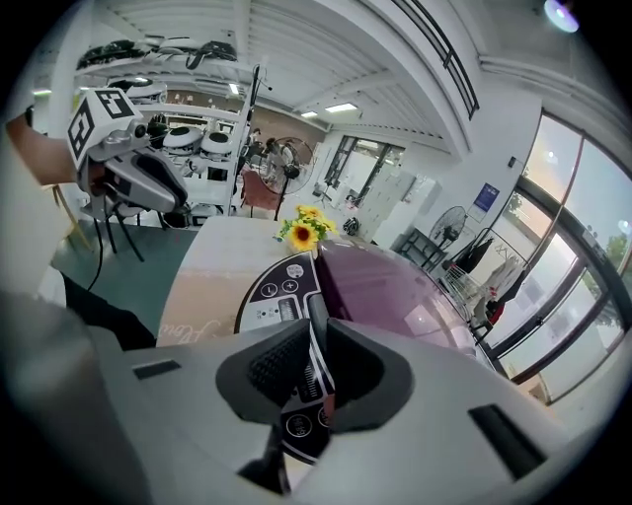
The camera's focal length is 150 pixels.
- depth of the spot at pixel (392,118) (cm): 260
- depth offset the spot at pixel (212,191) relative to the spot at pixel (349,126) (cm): -328
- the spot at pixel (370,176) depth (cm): 417
